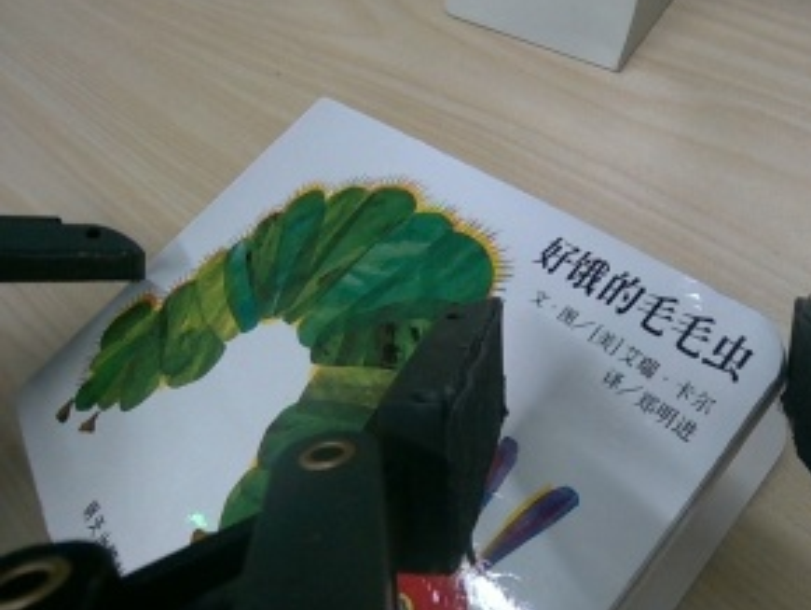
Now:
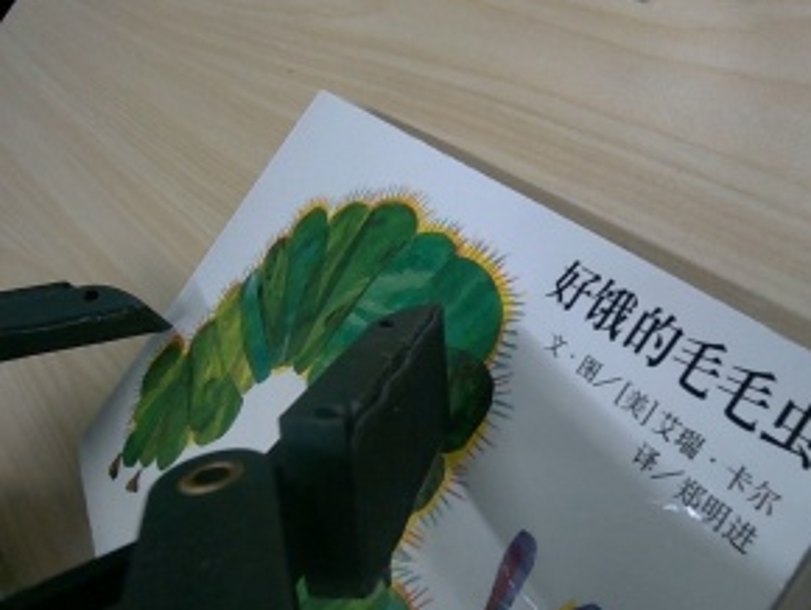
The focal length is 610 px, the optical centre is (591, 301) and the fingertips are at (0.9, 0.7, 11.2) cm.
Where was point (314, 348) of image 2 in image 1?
[307, 302]
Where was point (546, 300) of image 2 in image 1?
[533, 266]
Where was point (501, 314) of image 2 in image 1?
[492, 276]
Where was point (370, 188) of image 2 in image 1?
[370, 176]
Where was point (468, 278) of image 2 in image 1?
[462, 248]
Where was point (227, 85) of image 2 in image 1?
[206, 74]
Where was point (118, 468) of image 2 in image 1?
[69, 413]
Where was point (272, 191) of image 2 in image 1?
[267, 174]
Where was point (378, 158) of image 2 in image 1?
[379, 153]
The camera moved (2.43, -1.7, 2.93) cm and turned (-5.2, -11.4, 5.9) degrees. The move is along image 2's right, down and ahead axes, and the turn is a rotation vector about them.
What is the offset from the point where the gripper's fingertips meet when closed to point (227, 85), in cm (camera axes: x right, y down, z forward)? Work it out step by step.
Match in image 1: (206, 74)
Lens distortion: small
Without the rotation = (206, 74) rotated by (5.2, 11.4, -5.9) degrees = (327, 68)
Shift in x = 327 - 227 = 100 px
Pixels from centre = 327 - 591 = -264 px
Depth = (focal length · move right - pixels from centre · move ahead) / shift = (610 · 2.43 - (-264) · 2.93) / 100 = (1482.3 - (-773.52)) / 100 = 2255.82 / 100 = 22.6 cm
Right of the camera ≈ -13.7 cm
Down from the camera ≈ -8.1 cm
From the fingertips = (right, down, depth) - fingertips = (-13.7, -8.1, 22.6) - (0.9, 0.7, 11.2) = (-14.6, -8.8, 11.4) cm
Between the fingers? no
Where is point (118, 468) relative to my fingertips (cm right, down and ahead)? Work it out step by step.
Match in image 1: (69, 413)
Lens distortion: small
Without the rotation = (69, 413) rotated by (5.2, 11.4, -5.9) degrees = (265, 386)
Shift in x = 265 - 118 = 147 px
Pixels from centre = 265 - 591 = -326 px
Depth = (focal length · move right - pixels from centre · move ahead) / shift = (610 · 2.43 - (-326) · 2.93) / 147 = (1482.3 - (-955.18)) / 147 = 2437.48 / 147 = 16.6 cm
Right of the camera = (x - centre x) · depth / focal length = (118 - 591) · 16.6 / 610 = -12.9 cm
Down from the camera = (y - centre y) · depth / focal length = (468 - 301) · 16.6 / 610 = 4.5 cm
From the fingertips = (right, down, depth) - fingertips = (-12.9, 4.5, 16.6) - (0.9, 0.7, 11.2) = (-13.8, 3.8, 5.4) cm
Between the fingers? no
